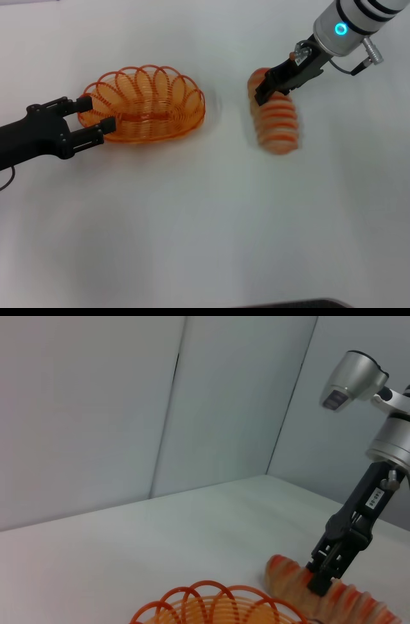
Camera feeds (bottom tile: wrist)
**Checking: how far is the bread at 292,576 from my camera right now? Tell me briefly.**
Looks like 17 inches.

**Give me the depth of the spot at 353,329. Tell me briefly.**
Roughly 33 inches.

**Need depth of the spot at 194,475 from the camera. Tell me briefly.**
Estimated at 28 inches.

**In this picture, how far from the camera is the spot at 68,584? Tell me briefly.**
15 inches from the camera.

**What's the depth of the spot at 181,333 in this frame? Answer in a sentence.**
It's roughly 21 inches from the lens.

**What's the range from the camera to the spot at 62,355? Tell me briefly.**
Estimated at 16 inches.

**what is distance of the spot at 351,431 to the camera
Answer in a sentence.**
The spot at 351,431 sits about 34 inches away.

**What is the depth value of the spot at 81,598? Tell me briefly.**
Estimated at 14 inches.

